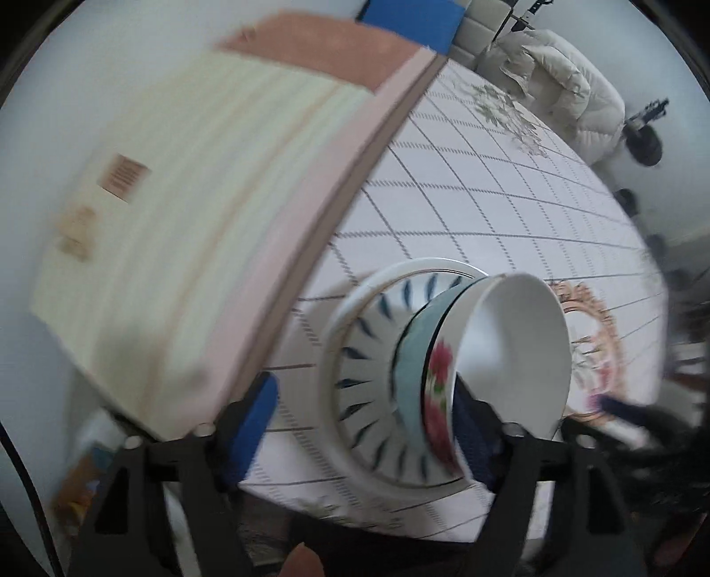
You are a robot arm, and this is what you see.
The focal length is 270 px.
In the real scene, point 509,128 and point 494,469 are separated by 17.1 inches, point to point.
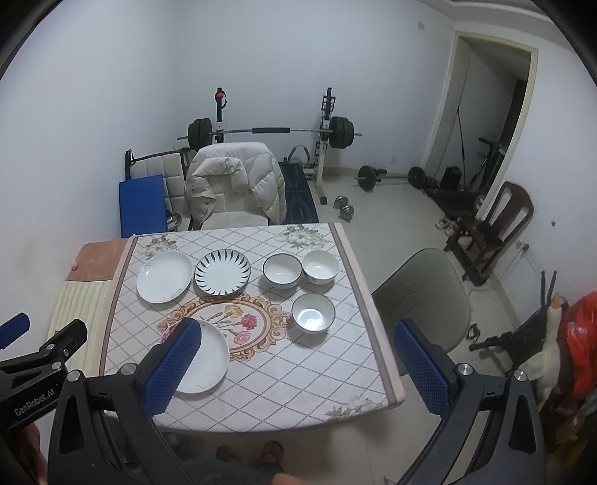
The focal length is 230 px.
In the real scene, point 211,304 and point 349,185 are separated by 88.2 inches, point to point.
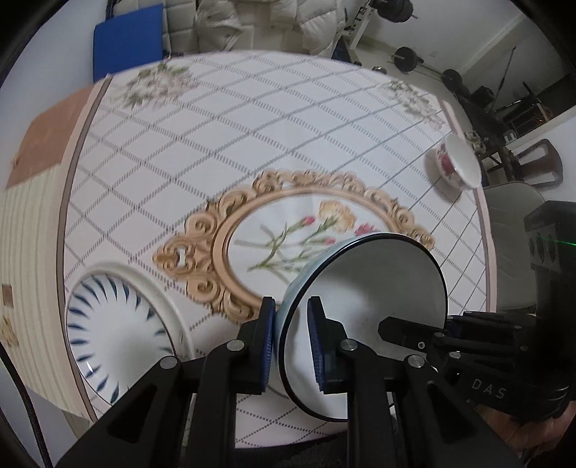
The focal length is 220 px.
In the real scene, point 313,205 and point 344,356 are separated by 8.6 inches, point to point.
